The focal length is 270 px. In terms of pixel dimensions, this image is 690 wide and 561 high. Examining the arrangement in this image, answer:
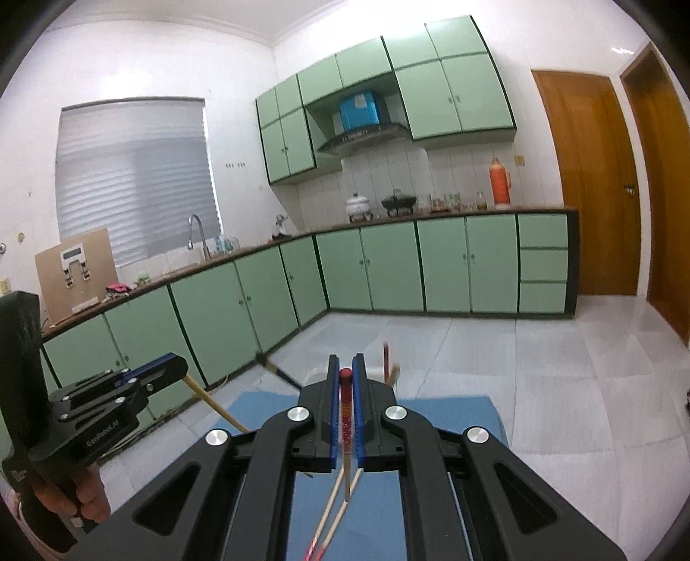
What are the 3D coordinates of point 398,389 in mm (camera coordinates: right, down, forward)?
(271, 486, 1281)

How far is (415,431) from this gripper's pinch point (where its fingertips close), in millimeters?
66

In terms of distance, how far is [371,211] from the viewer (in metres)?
2.530

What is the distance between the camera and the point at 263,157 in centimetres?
243.7

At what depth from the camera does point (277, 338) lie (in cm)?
195.1

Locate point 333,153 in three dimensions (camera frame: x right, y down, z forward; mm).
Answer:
(-113, -1341, 2285)

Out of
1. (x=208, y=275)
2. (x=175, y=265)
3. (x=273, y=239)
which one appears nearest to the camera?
(x=208, y=275)

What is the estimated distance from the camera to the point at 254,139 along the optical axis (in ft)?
7.589

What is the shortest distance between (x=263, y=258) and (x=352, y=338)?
87.8 centimetres

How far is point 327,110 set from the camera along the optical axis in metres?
2.185

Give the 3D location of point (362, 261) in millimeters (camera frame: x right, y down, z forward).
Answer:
(140, -269, 2166)

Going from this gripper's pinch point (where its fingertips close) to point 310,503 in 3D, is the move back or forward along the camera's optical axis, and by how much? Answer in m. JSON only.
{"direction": "forward", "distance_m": 0.170}

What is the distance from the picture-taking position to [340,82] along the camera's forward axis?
5.683 ft

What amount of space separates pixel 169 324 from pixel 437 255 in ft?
5.947

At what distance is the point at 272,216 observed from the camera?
2.597 m

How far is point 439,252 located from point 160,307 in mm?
1841

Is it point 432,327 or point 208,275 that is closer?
point 208,275

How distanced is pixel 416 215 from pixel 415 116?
0.776 m

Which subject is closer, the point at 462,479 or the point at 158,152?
the point at 462,479

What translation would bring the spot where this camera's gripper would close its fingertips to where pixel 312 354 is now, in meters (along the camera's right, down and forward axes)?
(-0.234, 0.382, 1.681)

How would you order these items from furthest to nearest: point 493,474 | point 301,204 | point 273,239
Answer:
point 301,204 → point 273,239 → point 493,474

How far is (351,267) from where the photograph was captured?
2248mm

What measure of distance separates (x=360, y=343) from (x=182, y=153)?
2.139 metres

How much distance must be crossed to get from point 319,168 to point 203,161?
1.085 metres

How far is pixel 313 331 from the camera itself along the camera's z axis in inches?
86.08

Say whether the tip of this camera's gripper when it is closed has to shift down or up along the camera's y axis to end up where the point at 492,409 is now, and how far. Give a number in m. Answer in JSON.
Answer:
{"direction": "down", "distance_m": 0.181}

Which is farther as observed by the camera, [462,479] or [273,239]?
[273,239]
